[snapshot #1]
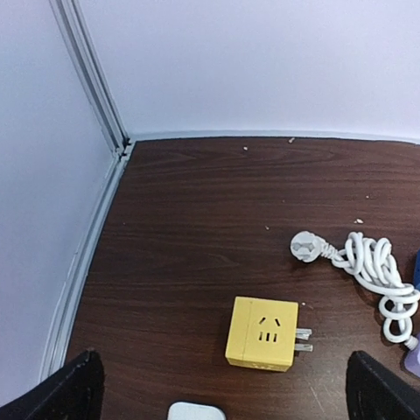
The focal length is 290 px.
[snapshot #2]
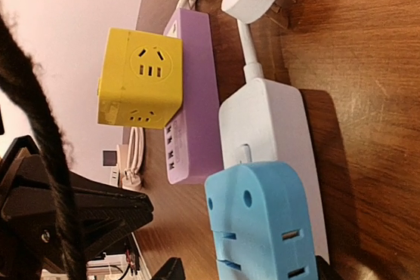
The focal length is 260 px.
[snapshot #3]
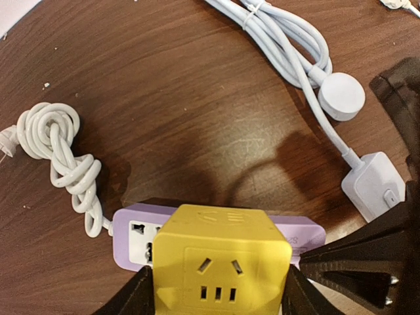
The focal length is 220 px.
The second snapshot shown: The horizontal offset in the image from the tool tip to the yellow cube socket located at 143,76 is 68 mm left.
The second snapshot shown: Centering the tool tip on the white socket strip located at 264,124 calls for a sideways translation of 8 mm right.
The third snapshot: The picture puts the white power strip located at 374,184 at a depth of 144 mm.
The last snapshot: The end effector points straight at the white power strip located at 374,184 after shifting 124 mm right and 12 mm up.
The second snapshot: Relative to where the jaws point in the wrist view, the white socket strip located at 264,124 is 46 mm up.
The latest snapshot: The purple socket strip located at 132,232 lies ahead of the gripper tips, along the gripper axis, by 51 mm.
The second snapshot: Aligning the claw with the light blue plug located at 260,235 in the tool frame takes 5 mm right and 27 mm up.
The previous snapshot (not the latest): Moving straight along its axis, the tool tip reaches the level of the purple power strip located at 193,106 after 117 mm.
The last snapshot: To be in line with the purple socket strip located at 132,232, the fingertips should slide 63 mm left.
